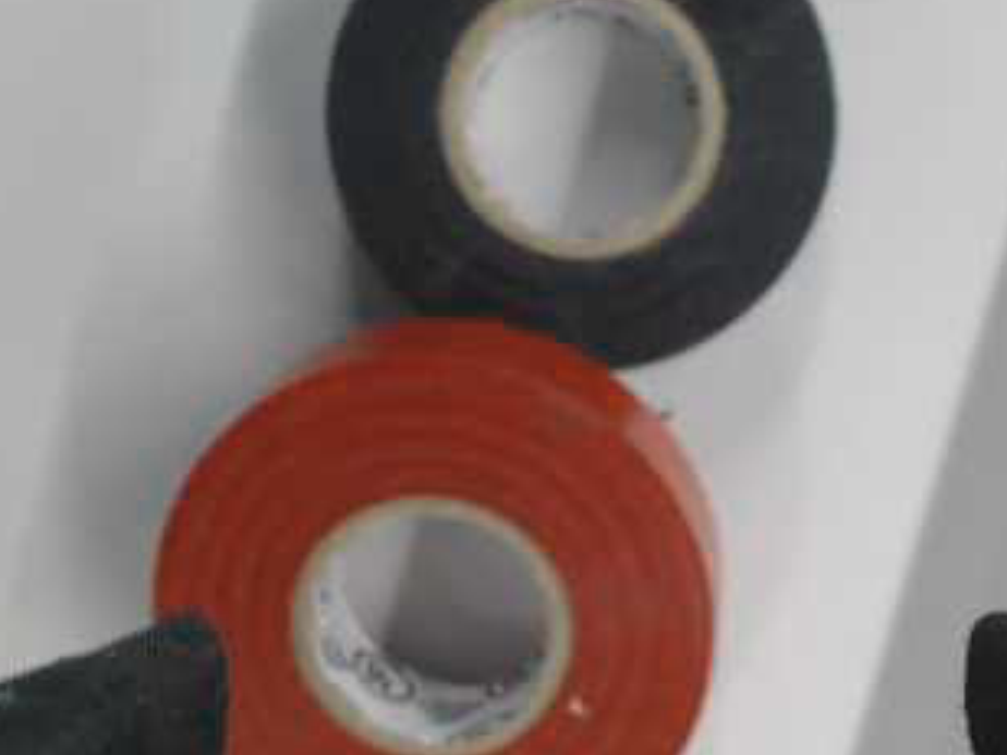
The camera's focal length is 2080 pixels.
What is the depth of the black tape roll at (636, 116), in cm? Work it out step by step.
Real size ≈ 6.6 cm
Edge pixels: (340, 32), (824, 170)
Size in the image = √((824 - 340)² + (170 - 32)²) = 503 px
Distance = focal length · real size / size in the image = 2080 · 6.6 / 503 = 27.3 cm
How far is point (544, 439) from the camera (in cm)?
26.1
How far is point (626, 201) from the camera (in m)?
0.29
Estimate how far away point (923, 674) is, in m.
0.30
